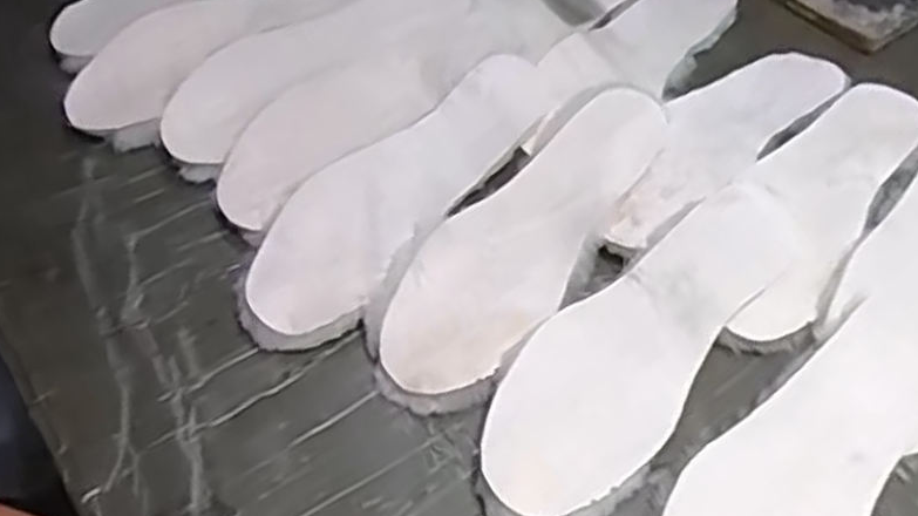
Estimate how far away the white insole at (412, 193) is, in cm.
60.2
